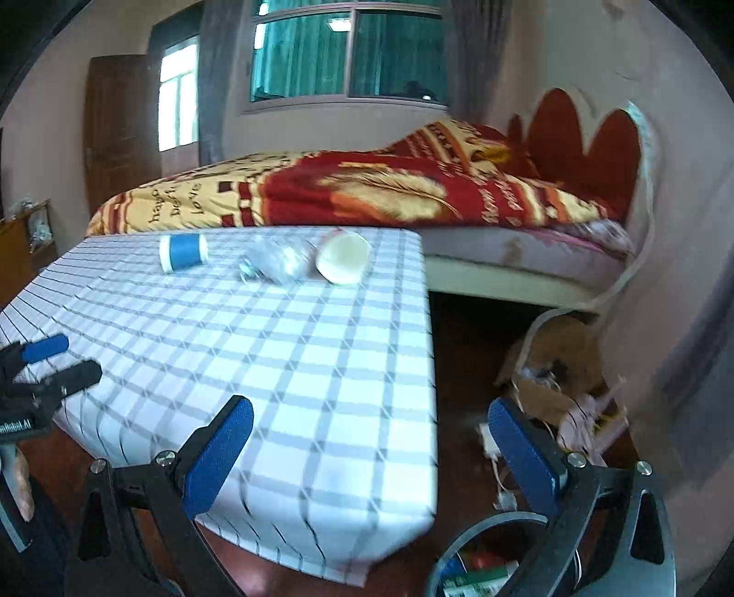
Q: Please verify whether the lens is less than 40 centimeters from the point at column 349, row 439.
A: Yes.
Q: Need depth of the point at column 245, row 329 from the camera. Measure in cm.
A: 29.4 centimeters.
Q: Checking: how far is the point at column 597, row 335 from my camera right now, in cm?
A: 74.8 centimeters.
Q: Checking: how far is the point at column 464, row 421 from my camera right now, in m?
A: 0.700 meters.
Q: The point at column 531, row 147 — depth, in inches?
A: 45.3 inches.
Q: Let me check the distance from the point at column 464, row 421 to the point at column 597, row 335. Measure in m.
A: 0.581 meters.
